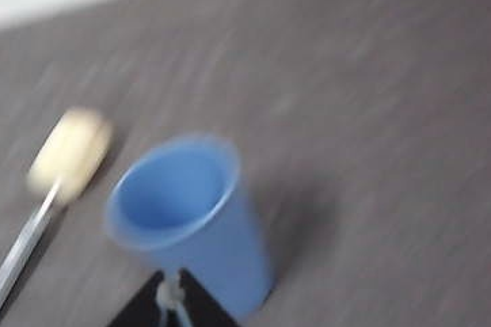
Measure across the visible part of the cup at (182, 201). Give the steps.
True size ≈ 10.0 cm
Opposite edges: (127, 170), (264, 248)
Size in the image = √((264 - 127)² + (248 - 170)²) = 158 px
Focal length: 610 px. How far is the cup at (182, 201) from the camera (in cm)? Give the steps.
Distance = focal length · true size / size in the image = 610 · 10.0 / 158 = 38.6 cm
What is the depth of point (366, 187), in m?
0.44
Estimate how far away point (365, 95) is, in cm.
50.2
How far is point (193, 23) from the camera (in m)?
0.71
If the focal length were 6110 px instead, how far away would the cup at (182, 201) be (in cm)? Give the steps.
Distance = focal length · true size / size in the image = 6110 · 10.0 / 158 = 386.7 cm
